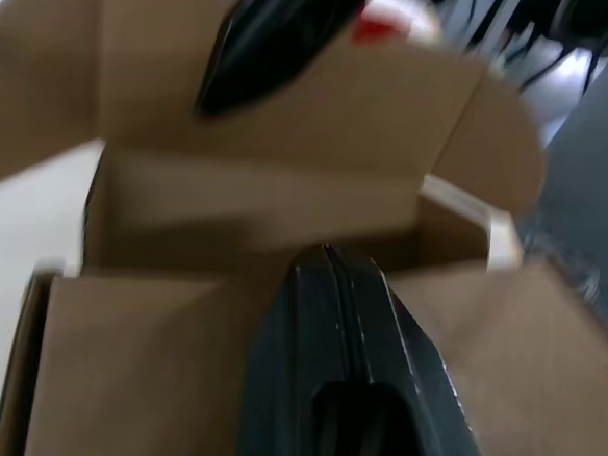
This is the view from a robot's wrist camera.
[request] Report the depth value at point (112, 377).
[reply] 7.6 centimeters
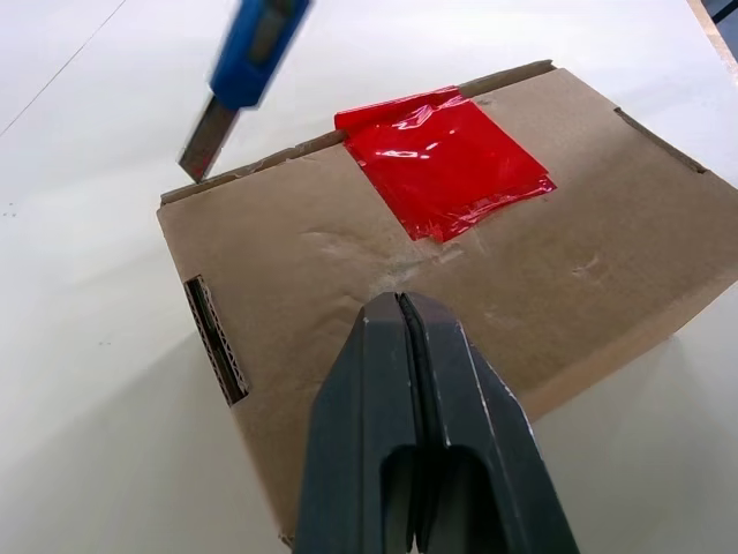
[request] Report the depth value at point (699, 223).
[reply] 11.9 centimeters
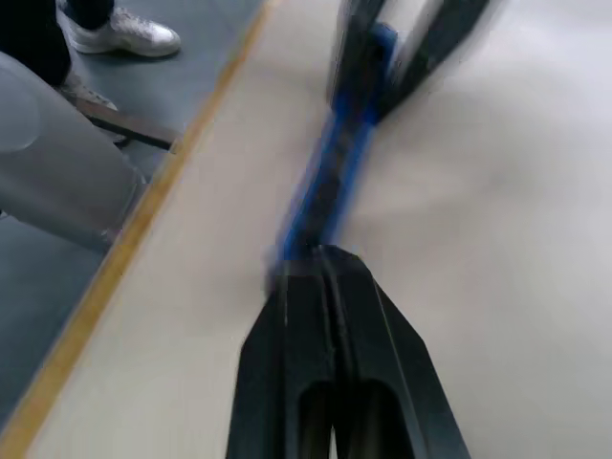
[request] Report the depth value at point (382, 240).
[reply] 11.5 centimeters
